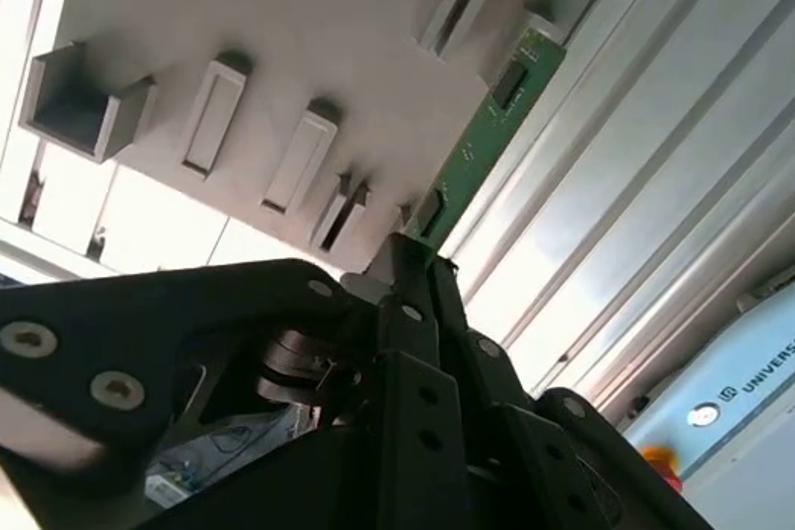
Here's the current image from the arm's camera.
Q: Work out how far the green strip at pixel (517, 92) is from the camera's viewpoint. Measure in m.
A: 0.156 m.
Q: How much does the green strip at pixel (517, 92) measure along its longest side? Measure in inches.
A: 2.4 in.
